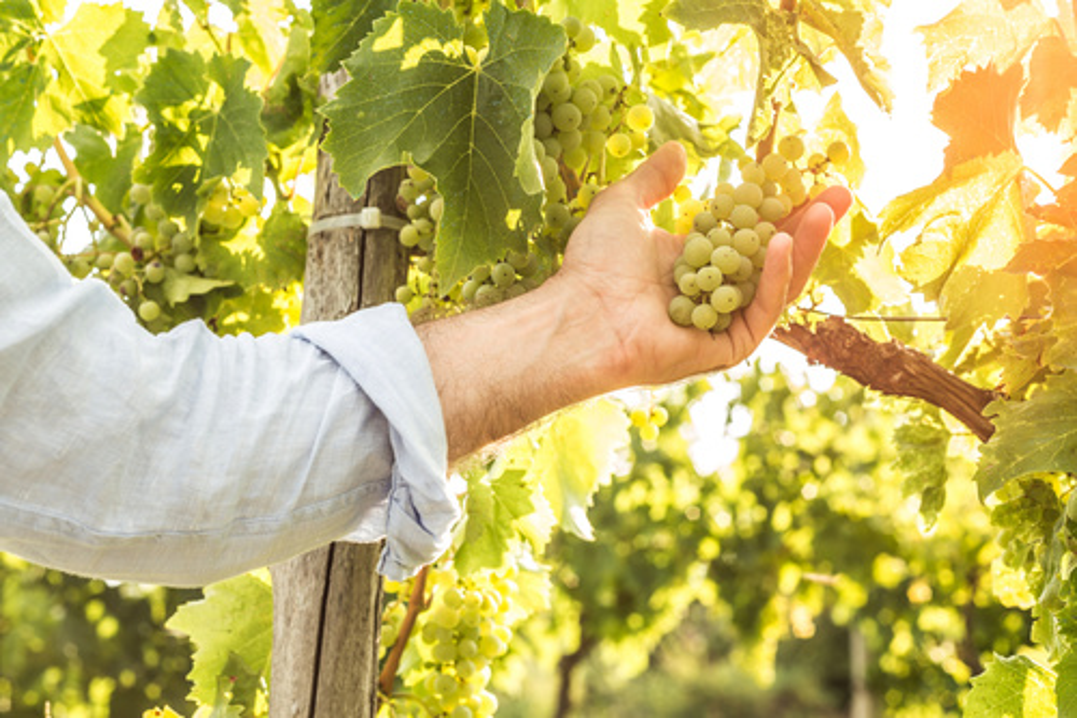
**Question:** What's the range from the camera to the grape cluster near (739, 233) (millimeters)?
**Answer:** Around 896 millimeters.

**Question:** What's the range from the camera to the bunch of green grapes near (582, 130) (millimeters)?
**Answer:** Around 978 millimeters.

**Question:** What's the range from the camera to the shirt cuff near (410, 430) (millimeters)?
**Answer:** Around 805 millimeters.

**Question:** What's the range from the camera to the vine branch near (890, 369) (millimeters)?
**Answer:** Around 1152 millimeters.

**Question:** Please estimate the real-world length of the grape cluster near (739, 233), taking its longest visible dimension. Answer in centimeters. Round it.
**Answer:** 13 centimeters.

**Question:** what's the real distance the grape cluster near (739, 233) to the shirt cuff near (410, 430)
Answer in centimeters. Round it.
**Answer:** Roughly 23 centimeters in a straight line.

